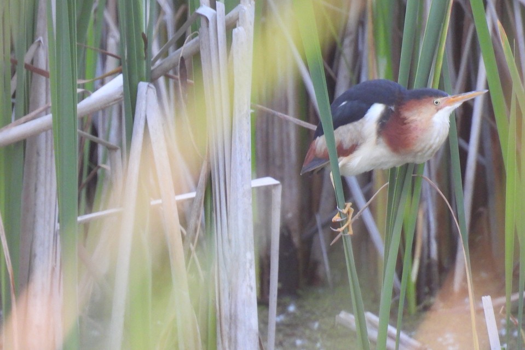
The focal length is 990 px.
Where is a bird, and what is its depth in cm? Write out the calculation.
Pixel: (384, 129)
Edges: (302, 166), (486, 90)
Apparent span = √((486 - 302)² + (166 - 90)²) = 199 px
Physical span ≈ 21.0 cm
Depth = focal length × physical span / apparent span = 990 × 21.0 / 199 = 104.5 cm
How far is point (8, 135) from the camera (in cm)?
91.4
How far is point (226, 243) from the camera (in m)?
0.878
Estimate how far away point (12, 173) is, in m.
0.936
